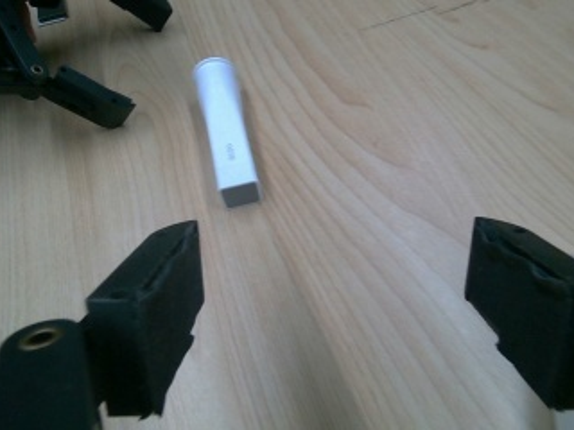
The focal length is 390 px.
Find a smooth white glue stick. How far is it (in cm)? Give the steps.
Pixel: (214, 76)
Edges: (208, 135), (245, 127)
Apparent span = √((245 − 208)² + (135 − 127)²) = 38 px
Physical span ≈ 1.9 cm
Depth = focal length × physical span / apparent span = 390 × 1.9 / 38 = 19.5 cm
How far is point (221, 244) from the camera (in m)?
0.188
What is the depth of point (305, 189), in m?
0.203
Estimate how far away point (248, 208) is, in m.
0.198
